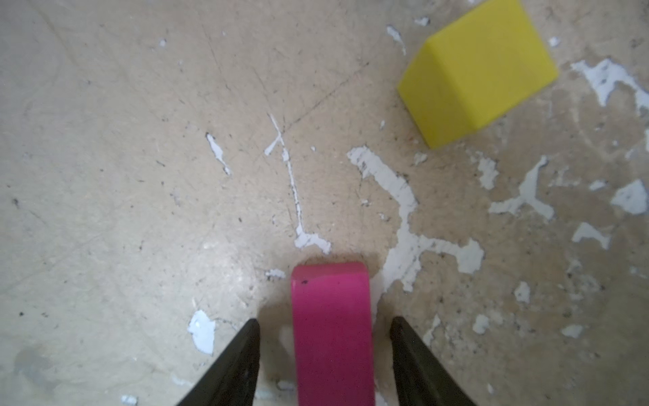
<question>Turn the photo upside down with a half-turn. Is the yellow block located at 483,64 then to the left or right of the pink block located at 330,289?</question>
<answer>left</answer>
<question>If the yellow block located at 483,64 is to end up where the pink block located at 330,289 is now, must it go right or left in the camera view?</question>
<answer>left</answer>
